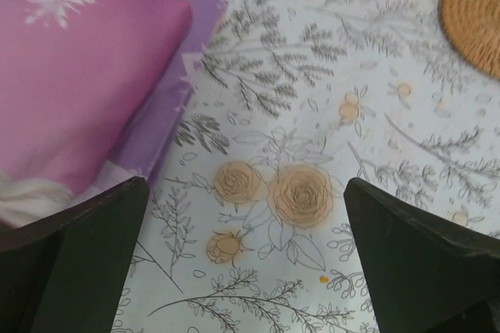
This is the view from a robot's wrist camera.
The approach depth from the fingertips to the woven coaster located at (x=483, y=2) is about fifteen centimetres.
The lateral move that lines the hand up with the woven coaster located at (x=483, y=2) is seventeen centimetres to the right.
